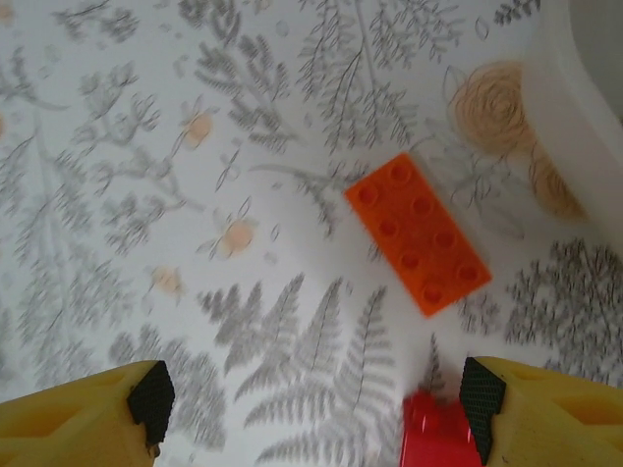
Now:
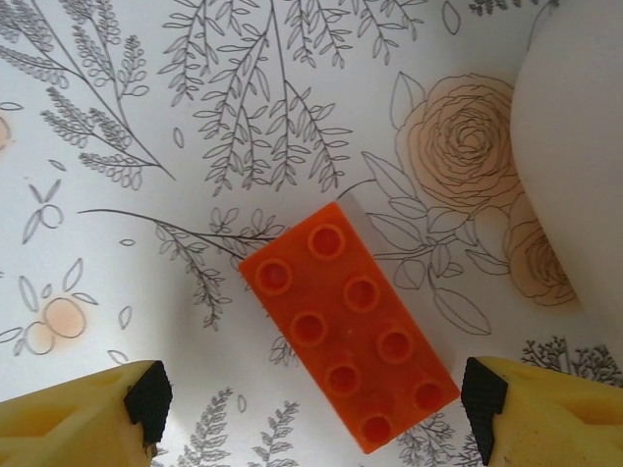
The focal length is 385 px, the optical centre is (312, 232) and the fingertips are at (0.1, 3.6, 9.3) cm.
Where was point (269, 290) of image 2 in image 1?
[365, 205]
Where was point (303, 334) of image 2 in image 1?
[385, 232]
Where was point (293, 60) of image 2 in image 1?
[378, 67]
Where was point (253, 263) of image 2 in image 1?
[355, 189]
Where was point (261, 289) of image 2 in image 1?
[360, 205]
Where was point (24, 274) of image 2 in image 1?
[216, 208]
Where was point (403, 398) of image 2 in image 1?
[451, 276]
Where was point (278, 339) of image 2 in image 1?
[372, 244]
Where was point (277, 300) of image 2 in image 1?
[368, 213]
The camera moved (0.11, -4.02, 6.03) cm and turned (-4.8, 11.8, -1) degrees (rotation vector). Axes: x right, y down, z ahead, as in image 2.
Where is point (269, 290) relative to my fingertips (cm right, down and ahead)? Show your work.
Match in image 1: (365, 205)
Lens distortion: small
With the camera's turn undone = (365, 205) rotated by (4.8, -11.8, 1) degrees = (286, 173)
Shift in y = 173 - 290 = -117 px
Pixels from centre = 173 - 232 = -59 px
Depth = (focal length · move down - pixels from centre · move ahead) / shift = (385 · (-4.02) - (-59) · 6.03) / (-117) = (-1547.7 - (-355.77)) / (-117) = -1191.93 / (-117) = 10.2 cm
Right of the camera = (x - centre x) · depth / focal length = (269 - 312) · 10.2 / 385 = -1.1 cm
Down from the camera = (y - centre y) · depth / focal length = (290 - 232) · 10.2 / 385 = 1.5 cm
Offset = (right, down, depth) - fingertips = (-1.1, 1.5, 10.2) - (0.1, 3.6, 9.3) = (-1.2, -2.1, 0.9) cm
Between the fingers? no
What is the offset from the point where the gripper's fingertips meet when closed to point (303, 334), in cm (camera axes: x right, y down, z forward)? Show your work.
Match in image 1: (385, 232)
Lens distortion: small
With the camera's turn undone = (385, 232) rotated by (4.8, -11.8, 1) degrees = (305, 200)
Shift in y = 200 - 334 = -134 px
Pixels from centre = 200 - 232 = -32 px
Depth = (focal length · move down - pixels from centre · move ahead) / shift = (385 · (-4.02) - (-32) · 6.03) / (-134) = (-1547.7 - (-192.96)) / (-134) = -1354.74 / (-134) = 10.1 cm
Right of the camera = (x - centre x) · depth / focal length = (303 - 312) · 10.1 / 385 = -0.2 cm
Down from the camera = (y - centre y) · depth / focal length = (334 - 232) · 10.1 / 385 = 2.7 cm
Offset = (right, down, depth) - fingertips = (-0.2, 2.7, 10.1) - (0.1, 3.6, 9.3) = (-0.3, -0.9, 0.8) cm
Between the fingers? maybe
